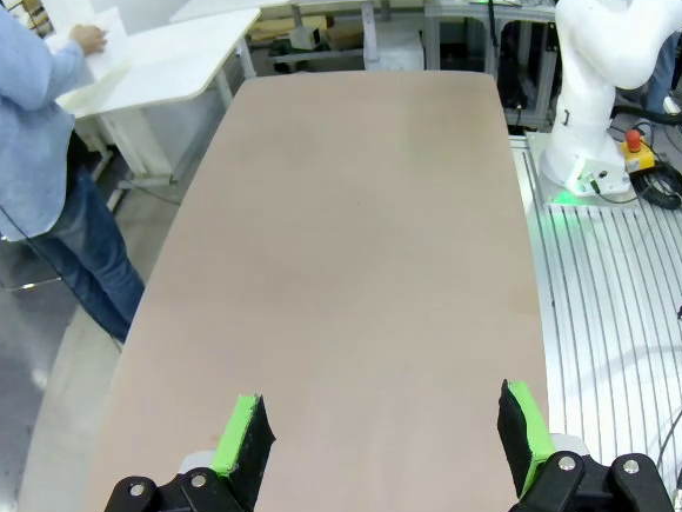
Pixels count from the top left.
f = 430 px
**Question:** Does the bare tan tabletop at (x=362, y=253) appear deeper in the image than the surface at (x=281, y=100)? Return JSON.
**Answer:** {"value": false}

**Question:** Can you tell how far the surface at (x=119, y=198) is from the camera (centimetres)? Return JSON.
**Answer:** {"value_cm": 224.4}

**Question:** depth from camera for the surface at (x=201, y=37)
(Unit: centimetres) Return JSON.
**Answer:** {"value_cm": 129.5}

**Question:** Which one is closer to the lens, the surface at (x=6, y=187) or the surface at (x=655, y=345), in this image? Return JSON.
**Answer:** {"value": "surface at (x=655, y=345)"}

